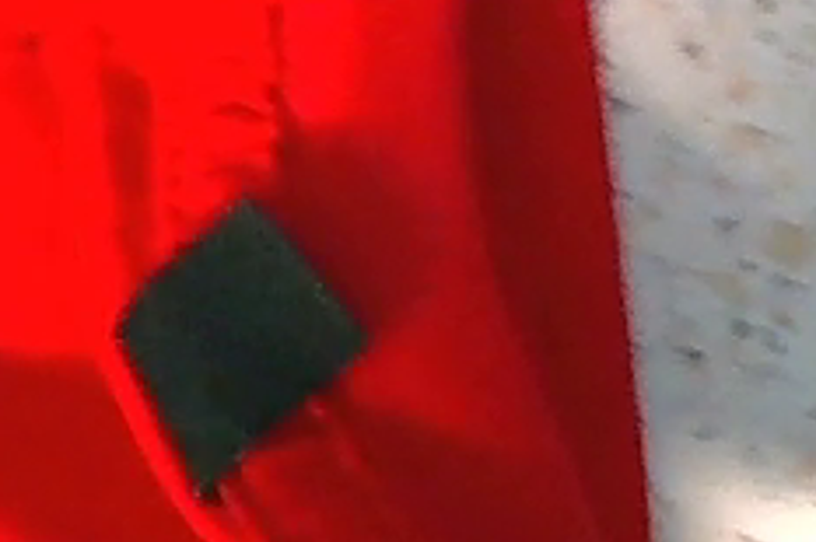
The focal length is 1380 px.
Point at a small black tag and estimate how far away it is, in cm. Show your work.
Pixel: (239, 340)
Edge pixels: (161, 270), (292, 417)
Size in pixels = sqrt((292 - 161)**2 + (417 - 270)**2) = 197 px
Physical size ~ 1.8 cm
Depth = focal length * physical size / size in pixels = 1380 * 1.8 / 197 = 12.6 cm
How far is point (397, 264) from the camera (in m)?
0.124
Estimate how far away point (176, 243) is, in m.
0.128
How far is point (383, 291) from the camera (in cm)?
12.4
